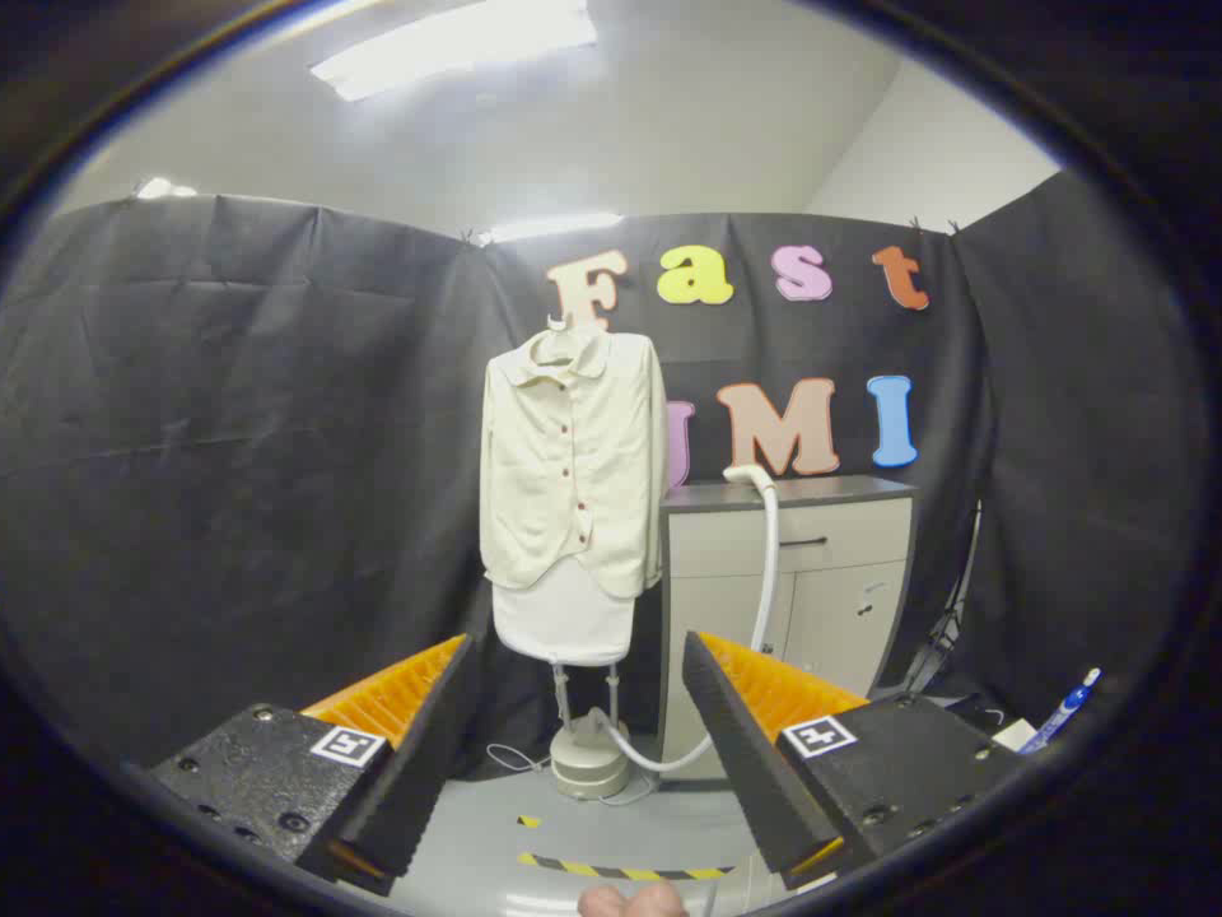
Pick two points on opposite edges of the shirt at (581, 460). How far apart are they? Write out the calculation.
True size ≈ 40.5 cm
Opposite edges: (481, 457), (666, 464)
Apparent size = √((666 - 481)² + (464 - 457)²) = 185 px
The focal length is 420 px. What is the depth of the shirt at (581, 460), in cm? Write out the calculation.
Depth = focal length × true size / apparent size = 420 × 40.5 / 185 = 91.9 cm
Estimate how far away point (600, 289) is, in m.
1.150
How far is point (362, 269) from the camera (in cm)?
82.1
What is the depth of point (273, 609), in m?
0.631
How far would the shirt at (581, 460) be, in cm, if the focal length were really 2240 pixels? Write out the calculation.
Depth = focal length × true size / apparent size = 2240 × 40.5 / 185 = 490.4 cm
